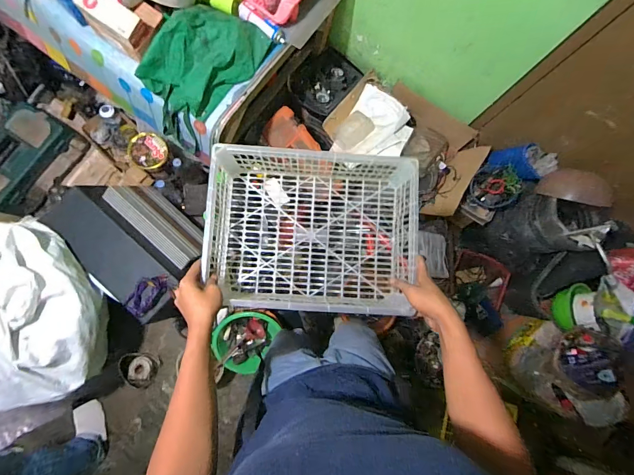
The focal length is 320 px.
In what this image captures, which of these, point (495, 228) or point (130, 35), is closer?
point (130, 35)

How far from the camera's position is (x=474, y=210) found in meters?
1.465

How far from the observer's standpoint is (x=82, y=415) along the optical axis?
1.333 metres

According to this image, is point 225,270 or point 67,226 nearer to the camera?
point 225,270

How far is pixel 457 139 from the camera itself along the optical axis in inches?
57.77

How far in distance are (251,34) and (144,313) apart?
961 mm

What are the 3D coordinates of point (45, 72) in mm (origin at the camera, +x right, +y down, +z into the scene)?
(-1196, -729, 1420)

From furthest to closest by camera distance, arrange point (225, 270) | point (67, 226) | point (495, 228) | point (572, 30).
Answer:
point (495, 228), point (67, 226), point (572, 30), point (225, 270)

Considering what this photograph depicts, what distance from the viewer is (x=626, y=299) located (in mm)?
1220

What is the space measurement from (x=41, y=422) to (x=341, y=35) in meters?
2.068

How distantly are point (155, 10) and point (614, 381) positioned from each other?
6.071ft

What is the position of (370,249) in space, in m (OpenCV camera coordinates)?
(0.127, 0.029, 0.762)

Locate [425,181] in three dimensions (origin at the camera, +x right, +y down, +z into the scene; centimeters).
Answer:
(48.5, -24.9, 143.4)

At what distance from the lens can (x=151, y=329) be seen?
1404mm

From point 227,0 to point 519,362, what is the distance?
1659 millimetres

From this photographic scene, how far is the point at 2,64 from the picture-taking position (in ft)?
4.398

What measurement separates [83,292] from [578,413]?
172.9 centimetres

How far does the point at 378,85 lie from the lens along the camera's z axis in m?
1.439

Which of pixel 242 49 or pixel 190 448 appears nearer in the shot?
pixel 190 448

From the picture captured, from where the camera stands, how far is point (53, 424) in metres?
1.291

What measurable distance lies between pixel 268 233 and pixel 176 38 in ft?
2.117

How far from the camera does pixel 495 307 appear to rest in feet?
4.837

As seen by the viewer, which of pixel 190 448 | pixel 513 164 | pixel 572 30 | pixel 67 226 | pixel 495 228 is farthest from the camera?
pixel 495 228
